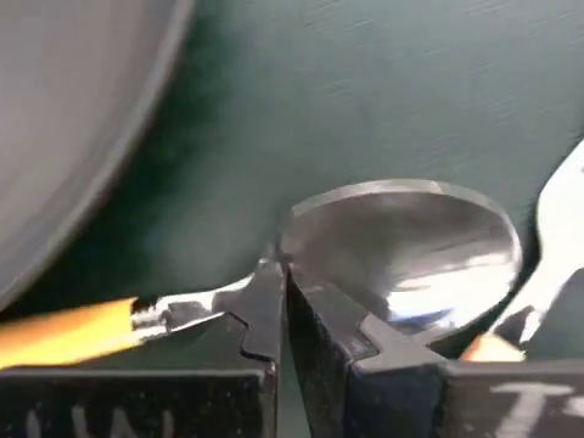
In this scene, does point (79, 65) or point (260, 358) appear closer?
point (260, 358)

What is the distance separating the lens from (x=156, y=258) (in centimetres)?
12.1

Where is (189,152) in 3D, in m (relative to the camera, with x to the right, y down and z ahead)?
(-0.032, -0.021, 0.123)

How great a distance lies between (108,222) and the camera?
0.399 feet

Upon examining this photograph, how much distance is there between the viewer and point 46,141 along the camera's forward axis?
0.408 ft

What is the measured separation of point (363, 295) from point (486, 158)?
0.054 metres

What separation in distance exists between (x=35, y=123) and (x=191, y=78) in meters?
0.055

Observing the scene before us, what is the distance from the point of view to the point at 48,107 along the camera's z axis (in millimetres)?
125

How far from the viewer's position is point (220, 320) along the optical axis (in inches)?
2.85

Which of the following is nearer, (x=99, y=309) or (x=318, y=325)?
(x=318, y=325)

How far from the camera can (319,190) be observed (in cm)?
12.0

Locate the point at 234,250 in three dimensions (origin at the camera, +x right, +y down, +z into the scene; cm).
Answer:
(-1.8, 0.9, 12.0)

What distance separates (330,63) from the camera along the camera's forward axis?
0.125 m

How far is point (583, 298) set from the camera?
11.5 cm

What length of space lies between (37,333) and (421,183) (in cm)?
12.3

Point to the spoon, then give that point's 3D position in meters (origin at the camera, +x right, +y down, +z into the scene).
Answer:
(402, 262), at (0.029, 0.012, 0.111)

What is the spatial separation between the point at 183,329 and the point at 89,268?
37 millimetres

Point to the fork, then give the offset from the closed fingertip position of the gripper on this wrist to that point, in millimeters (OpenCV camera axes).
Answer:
[578, 207], offset (78, -22, 6)
